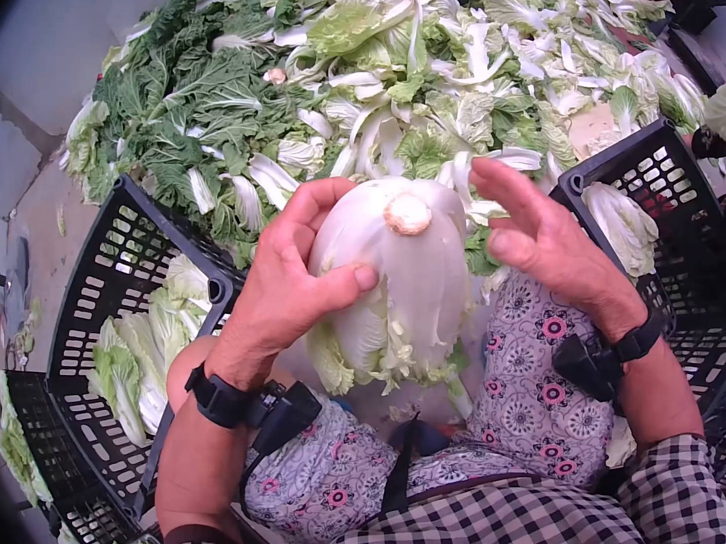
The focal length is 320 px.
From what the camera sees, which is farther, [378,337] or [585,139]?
[585,139]

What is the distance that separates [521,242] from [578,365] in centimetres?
11.3

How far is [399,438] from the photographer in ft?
1.873

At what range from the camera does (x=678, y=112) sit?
0.506m

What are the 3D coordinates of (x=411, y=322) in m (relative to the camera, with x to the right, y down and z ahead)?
(0.034, 0.036, 0.223)

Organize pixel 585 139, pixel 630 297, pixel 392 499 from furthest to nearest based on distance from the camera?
pixel 585 139, pixel 392 499, pixel 630 297

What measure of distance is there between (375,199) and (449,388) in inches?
19.19

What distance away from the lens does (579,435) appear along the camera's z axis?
0.225 meters

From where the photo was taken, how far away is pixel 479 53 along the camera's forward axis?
0.548 meters

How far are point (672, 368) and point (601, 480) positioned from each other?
0.591 ft

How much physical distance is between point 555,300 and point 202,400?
29.7 cm

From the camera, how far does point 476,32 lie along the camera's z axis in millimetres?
536

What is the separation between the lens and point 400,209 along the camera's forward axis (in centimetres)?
16.7

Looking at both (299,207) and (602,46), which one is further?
(602,46)

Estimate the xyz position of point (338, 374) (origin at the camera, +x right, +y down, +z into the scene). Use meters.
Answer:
(-0.025, 0.095, 0.286)

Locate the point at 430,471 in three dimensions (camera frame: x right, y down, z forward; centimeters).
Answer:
(6.0, 21.2, 28.4)

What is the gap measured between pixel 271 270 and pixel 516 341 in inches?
9.16

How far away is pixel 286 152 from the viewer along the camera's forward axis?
0.555 metres

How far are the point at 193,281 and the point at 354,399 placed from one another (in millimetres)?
391

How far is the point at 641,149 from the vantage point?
398 mm

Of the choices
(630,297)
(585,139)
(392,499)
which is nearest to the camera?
(630,297)

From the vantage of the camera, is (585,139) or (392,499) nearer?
(392,499)

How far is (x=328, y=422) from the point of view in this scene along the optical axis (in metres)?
0.302
